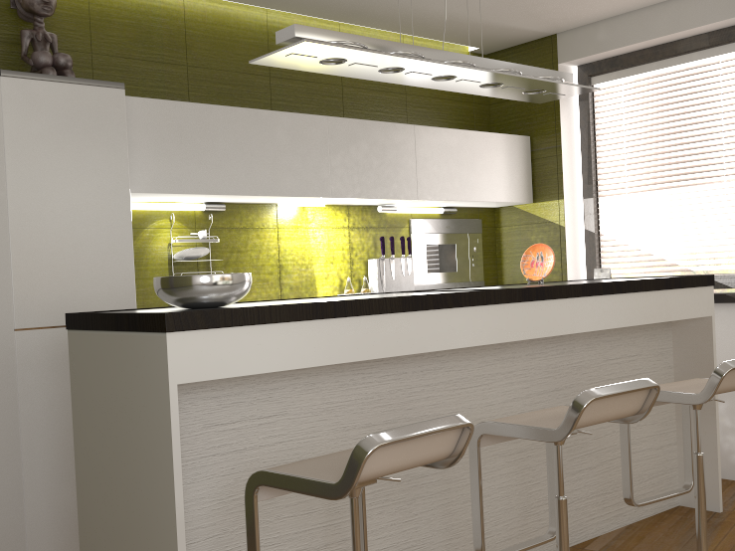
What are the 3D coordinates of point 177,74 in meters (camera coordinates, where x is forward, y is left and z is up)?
(4.45, 0.96, 1.02)

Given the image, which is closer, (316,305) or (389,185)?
(316,305)

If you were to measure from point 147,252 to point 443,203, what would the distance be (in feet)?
6.39

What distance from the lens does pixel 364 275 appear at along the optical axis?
17.2 feet

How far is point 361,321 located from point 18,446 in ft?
5.10

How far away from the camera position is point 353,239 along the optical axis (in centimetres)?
521

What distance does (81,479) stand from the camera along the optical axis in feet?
9.11

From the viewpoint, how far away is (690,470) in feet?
11.8

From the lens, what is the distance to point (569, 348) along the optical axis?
3870 millimetres

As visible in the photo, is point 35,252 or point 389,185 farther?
point 389,185

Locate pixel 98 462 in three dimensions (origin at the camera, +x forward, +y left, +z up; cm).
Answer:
(267, 83, -58)

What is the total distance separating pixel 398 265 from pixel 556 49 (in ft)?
5.71

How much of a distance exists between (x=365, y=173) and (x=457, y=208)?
1.15 metres

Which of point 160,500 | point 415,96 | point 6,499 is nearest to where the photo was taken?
point 160,500

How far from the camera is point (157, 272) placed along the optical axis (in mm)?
4329

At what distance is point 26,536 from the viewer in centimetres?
338

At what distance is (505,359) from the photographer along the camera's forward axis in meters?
3.58

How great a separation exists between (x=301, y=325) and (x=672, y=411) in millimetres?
2512

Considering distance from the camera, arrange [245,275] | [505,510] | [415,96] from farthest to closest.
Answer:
1. [415,96]
2. [505,510]
3. [245,275]

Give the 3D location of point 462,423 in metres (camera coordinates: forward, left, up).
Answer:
(2.14, -0.23, -0.36)

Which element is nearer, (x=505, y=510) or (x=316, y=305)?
(x=316, y=305)

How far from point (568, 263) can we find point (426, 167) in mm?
1192

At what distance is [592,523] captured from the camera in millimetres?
3943
